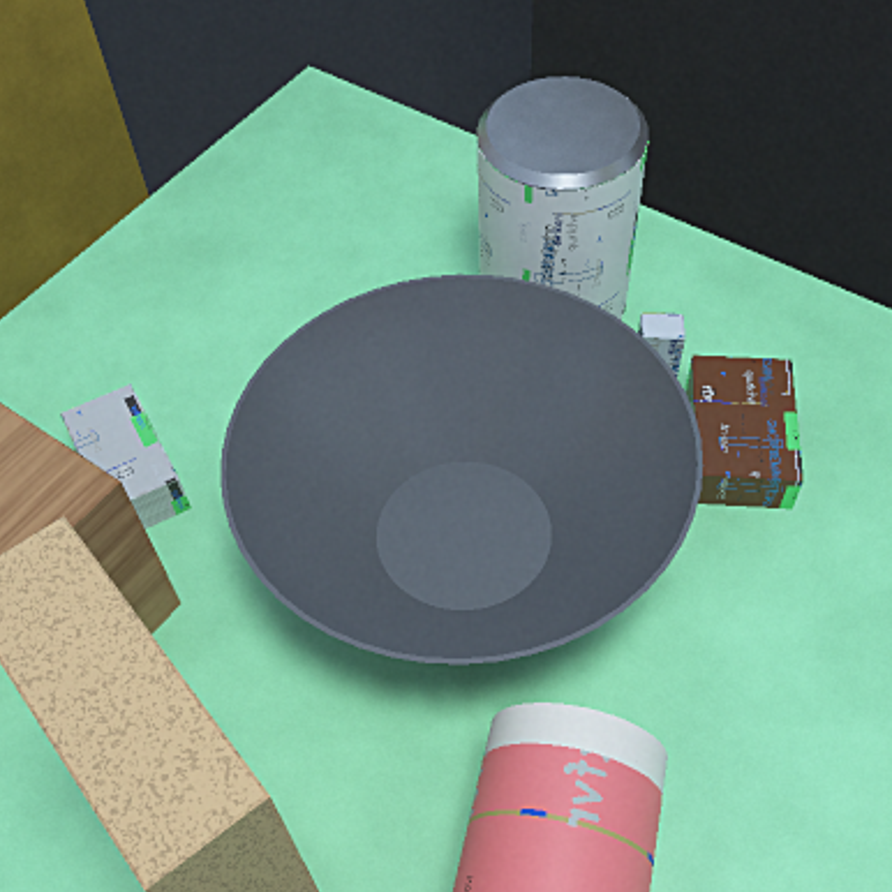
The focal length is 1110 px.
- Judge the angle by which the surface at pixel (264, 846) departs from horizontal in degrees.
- 90°
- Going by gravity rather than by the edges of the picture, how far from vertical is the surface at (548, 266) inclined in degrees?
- 0°
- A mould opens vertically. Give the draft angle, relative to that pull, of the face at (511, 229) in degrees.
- 0°
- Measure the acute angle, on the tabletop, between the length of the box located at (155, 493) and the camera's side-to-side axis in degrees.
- 61°
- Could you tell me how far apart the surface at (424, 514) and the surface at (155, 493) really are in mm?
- 118mm
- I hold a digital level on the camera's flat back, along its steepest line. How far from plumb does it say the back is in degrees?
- 53°
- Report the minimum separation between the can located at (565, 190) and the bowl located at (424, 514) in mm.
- 18mm
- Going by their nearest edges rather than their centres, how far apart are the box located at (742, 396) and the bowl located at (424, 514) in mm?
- 33mm
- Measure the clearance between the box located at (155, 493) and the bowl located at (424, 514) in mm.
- 51mm
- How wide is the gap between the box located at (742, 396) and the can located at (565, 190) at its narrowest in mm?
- 46mm
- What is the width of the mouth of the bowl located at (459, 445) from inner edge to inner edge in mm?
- 184mm
